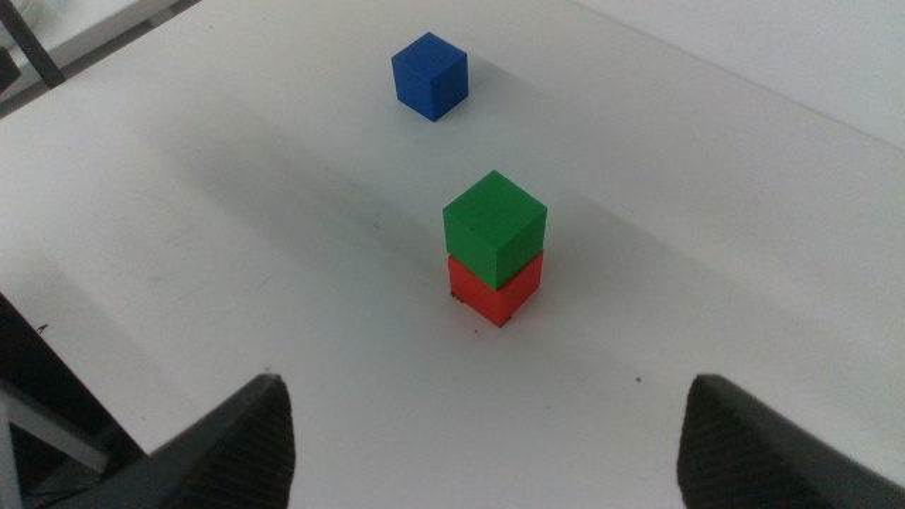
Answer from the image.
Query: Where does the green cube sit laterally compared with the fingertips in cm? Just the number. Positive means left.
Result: -1.9
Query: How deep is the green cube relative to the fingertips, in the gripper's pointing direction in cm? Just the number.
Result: 28.4
